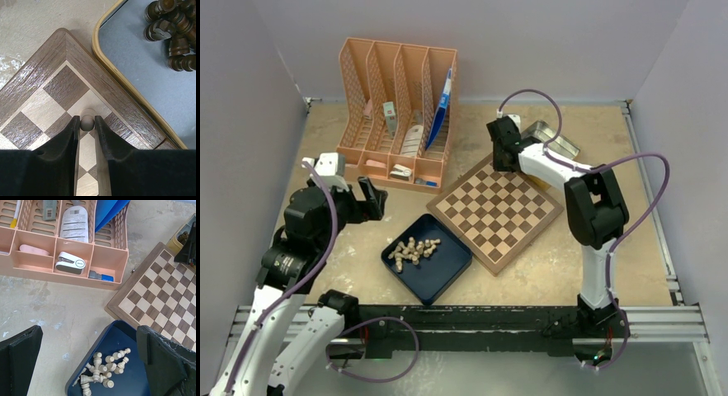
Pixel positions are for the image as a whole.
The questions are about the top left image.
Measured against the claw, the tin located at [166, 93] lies right.
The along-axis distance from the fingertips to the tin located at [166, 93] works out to 0.041m.
